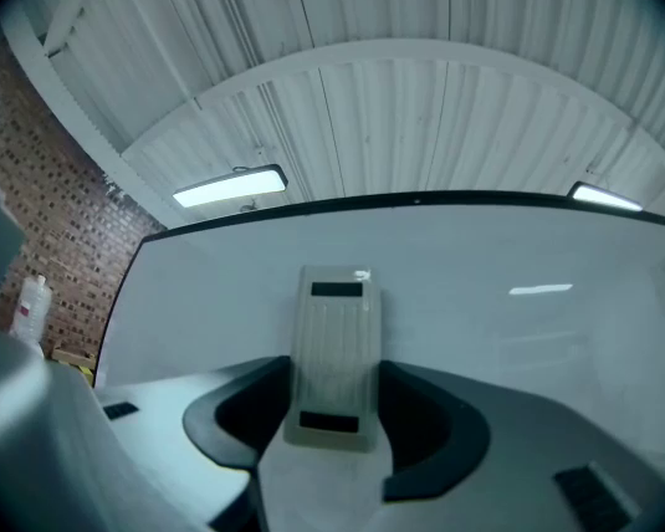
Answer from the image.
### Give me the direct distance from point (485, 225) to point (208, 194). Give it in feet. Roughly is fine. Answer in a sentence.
Going straight from point (485, 225) to point (208, 194) covers 6 ft.

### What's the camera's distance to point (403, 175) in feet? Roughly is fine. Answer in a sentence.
By my estimate, point (403, 175) is 5 ft from the camera.

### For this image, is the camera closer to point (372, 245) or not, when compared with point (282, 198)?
Yes

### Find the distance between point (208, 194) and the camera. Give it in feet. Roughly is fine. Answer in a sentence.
Looking through the camera, point (208, 194) is about 4 ft away.

